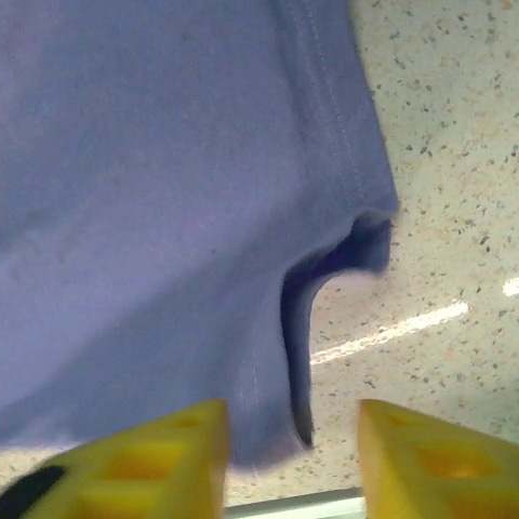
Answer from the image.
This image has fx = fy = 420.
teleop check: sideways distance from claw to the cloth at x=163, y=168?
It comes to 6.4 cm to the left.
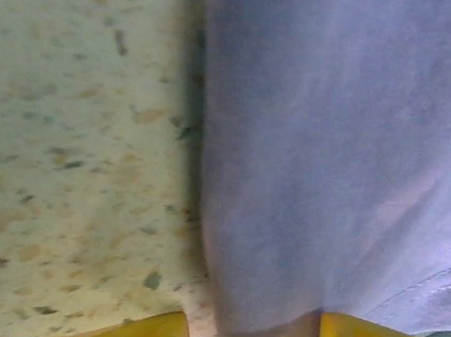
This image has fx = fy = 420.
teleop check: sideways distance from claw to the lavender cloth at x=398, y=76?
It comes to 2.5 cm to the right.
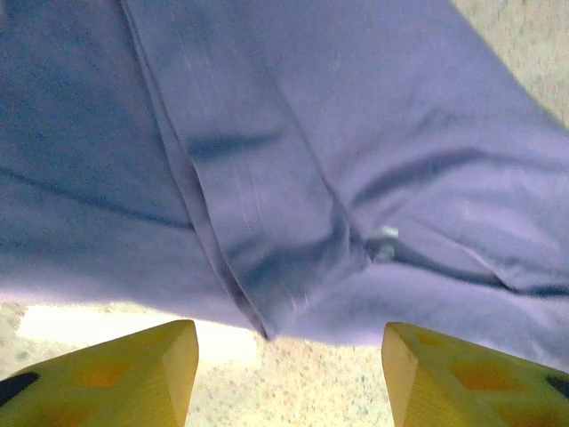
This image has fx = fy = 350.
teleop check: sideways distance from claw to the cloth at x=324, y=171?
It comes to 1.9 cm to the right.
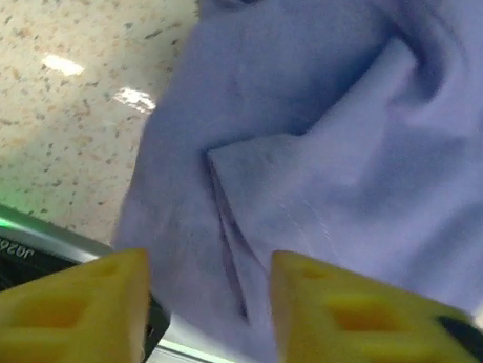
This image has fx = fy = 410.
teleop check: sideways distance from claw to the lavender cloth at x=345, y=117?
It comes to 5.5 cm to the right.
